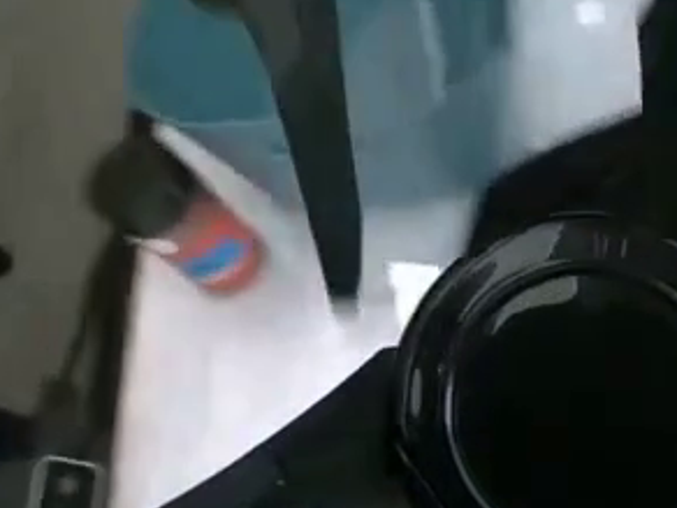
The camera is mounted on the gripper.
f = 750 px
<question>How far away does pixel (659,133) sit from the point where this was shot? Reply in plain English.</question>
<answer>Its depth is about 12.7 centimetres.</answer>
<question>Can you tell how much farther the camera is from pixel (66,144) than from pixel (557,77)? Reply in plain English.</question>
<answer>by 124.9 centimetres</answer>
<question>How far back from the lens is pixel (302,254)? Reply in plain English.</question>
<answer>About 45.4 centimetres from the camera.</answer>
